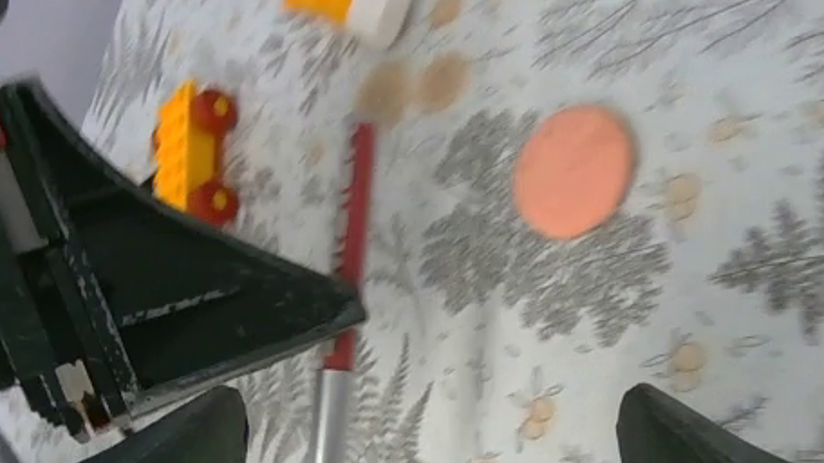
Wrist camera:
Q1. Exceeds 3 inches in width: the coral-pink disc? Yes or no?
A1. No.

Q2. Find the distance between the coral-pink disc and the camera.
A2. It's roughly 11.8 inches from the lens.

